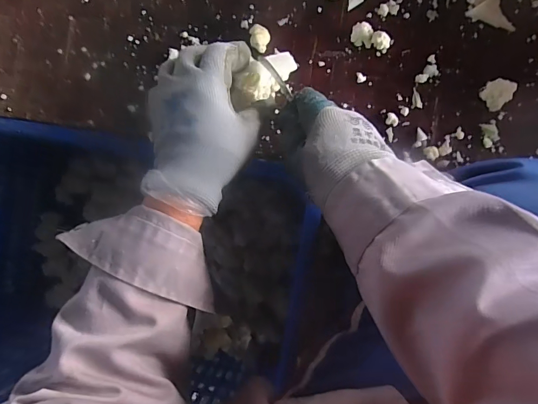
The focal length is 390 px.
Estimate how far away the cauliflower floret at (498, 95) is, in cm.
36.0
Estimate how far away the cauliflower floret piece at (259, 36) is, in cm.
38.0
